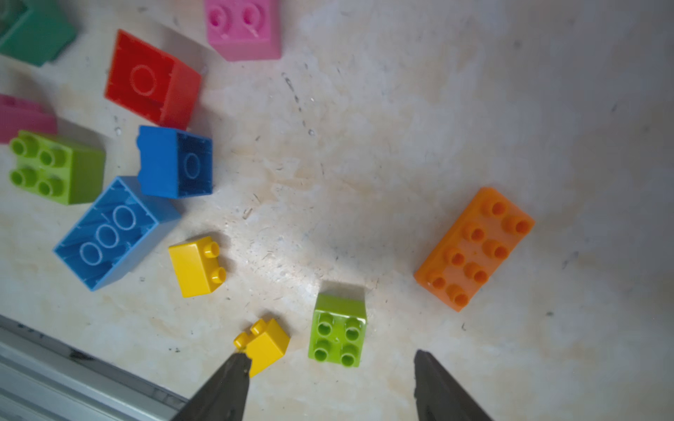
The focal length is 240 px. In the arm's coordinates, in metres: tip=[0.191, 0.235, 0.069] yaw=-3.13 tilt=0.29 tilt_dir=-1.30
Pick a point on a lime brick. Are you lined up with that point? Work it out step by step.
Lime brick: pixel (337, 329)
Where the gripper would land: (339, 299)
Offset right in the image: about -0.001 m
Offset up in the image: about -0.014 m
Image right, in the arm's axes = (cos(yaw), sin(yaw)) = (cos(-3.13), sin(-3.13)) = (-1.000, -0.012)
Image up, in the arm's axes = (-sin(yaw), cos(yaw)) = (0.012, -1.000)
Move = offset right * image right + offset up * image up = -0.001 * (-1.000, -0.012) + (-0.014) * (0.012, -1.000) = (0.001, 0.014) m
New position = tip + move = (0.191, 0.235) + (0.001, 0.014) = (0.192, 0.249) m
Length of the move = sqrt(0.001^2 + 0.014^2) = 0.014 m
Lined up (within 0.02 m)? 0.014 < 0.02, so yes
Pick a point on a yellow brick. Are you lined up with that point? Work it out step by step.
Yellow brick: pixel (263, 345)
Where the gripper would land: (339, 299)
Offset right in the image: about -0.047 m
Offset up in the image: about -0.030 m
Image right, in the arm's axes = (cos(yaw), sin(yaw)) = (cos(-3.13), sin(-3.13)) = (-1.000, -0.012)
Image up, in the arm's axes = (-sin(yaw), cos(yaw)) = (0.012, -1.000)
Move = offset right * image right + offset up * image up = -0.047 * (-1.000, -0.012) + (-0.030) * (0.012, -1.000) = (0.047, 0.031) m
New position = tip + move = (0.191, 0.235) + (0.047, 0.031) = (0.238, 0.266) m
Length of the move = sqrt(0.047^2 + 0.031^2) = 0.056 m
Lined up (within 0.02 m)? 0.056 >= 0.02, so no
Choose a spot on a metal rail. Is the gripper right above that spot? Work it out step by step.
Metal rail: pixel (54, 382)
Where the gripper would land: (339, 299)
Offset right in the image: about -0.224 m
Offset up in the image: about -0.083 m
Image right, in the arm's axes = (cos(yaw), sin(yaw)) = (cos(-3.13), sin(-3.13)) = (-1.000, -0.012)
Image up, in the arm's axes = (-sin(yaw), cos(yaw)) = (0.012, -1.000)
Move = offset right * image right + offset up * image up = -0.224 * (-1.000, -0.012) + (-0.083) * (0.012, -1.000) = (0.223, 0.086) m
New position = tip + move = (0.191, 0.235) + (0.223, 0.086) = (0.414, 0.321) m
Length of the move = sqrt(0.223^2 + 0.086^2) = 0.239 m
Lined up (within 0.02 m)? 0.239 >= 0.02, so no
